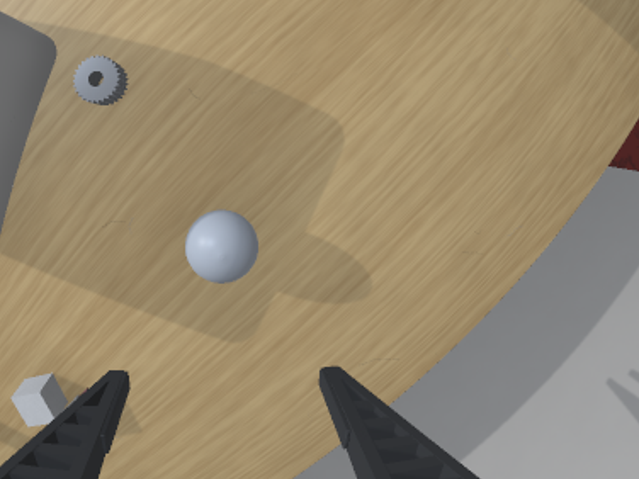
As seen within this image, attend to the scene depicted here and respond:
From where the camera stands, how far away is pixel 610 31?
0.27m

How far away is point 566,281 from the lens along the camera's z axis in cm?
60.9

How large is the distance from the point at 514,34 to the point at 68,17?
0.29 m

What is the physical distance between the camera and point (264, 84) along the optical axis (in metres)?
0.22

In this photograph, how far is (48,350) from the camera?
23.0cm

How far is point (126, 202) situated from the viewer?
8.73 inches

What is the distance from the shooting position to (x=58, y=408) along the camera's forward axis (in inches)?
8.89

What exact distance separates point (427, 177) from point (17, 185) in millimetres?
255

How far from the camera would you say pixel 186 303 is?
0.24 meters

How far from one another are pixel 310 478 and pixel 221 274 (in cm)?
62.8

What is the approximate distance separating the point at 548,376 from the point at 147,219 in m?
0.56

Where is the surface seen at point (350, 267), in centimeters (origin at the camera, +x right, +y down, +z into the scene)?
(2.0, 1.7, 26.1)

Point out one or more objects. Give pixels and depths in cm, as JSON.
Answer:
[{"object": "cube", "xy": [39, 400], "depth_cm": 21.1}, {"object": "gear", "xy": [94, 78], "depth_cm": 19.1}, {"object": "ball", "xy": [221, 247], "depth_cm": 20.1}]

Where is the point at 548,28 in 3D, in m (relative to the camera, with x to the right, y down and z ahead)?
(0.178, -0.154, 0.255)

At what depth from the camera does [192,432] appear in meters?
0.27
